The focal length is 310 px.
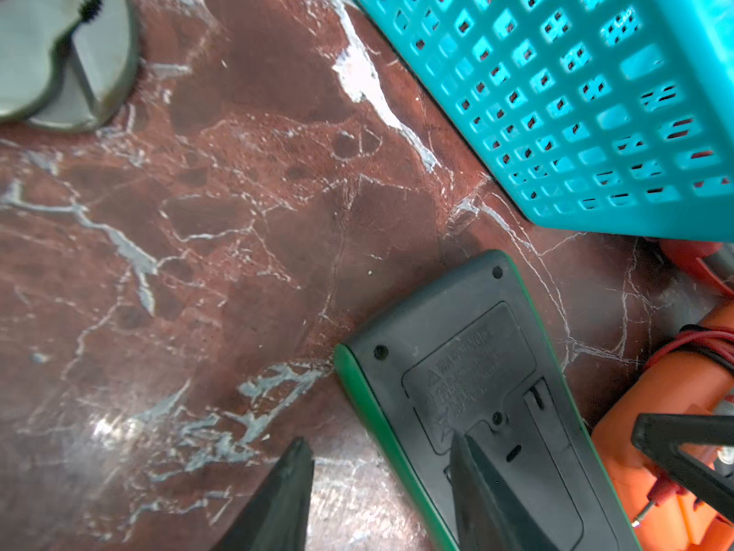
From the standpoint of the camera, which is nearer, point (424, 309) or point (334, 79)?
point (424, 309)

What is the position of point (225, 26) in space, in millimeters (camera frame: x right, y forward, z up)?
(-56, 126, 93)

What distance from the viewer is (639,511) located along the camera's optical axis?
5.69 inches

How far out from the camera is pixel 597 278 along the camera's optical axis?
0.195 metres

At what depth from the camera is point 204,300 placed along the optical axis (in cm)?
11.6

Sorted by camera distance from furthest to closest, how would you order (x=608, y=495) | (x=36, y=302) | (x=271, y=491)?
(x=608, y=495), (x=36, y=302), (x=271, y=491)

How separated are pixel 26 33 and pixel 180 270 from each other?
7.5 centimetres

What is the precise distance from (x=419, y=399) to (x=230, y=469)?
73mm

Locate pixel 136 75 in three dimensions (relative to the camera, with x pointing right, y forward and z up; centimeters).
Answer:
(-8.2, 11.4, 6.7)

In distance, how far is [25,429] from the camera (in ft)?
0.318

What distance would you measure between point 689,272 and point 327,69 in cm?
25.9

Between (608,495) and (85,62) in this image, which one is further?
(608,495)

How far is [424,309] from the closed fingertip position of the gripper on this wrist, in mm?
46

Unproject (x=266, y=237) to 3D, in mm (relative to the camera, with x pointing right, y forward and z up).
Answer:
(-40, 125, 14)

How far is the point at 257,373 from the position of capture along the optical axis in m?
0.120

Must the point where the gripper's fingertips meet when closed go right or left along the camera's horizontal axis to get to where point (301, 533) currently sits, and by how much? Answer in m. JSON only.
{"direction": "left", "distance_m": 0.022}

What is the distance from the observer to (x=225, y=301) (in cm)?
11.8

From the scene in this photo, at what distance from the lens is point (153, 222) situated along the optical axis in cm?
11.2

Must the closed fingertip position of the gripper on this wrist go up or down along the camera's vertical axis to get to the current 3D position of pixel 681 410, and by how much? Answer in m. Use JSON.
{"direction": "down", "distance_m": 0.019}

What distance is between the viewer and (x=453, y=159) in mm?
161

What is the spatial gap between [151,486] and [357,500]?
0.075 metres

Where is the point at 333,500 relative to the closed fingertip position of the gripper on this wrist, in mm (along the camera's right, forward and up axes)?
(-18, 31, -35)

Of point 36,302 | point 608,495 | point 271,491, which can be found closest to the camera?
point 271,491

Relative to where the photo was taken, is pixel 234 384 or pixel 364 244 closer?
pixel 234 384

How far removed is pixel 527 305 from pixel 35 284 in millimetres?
175

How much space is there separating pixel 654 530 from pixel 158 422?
23.2 cm

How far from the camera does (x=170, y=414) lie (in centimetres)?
11.0
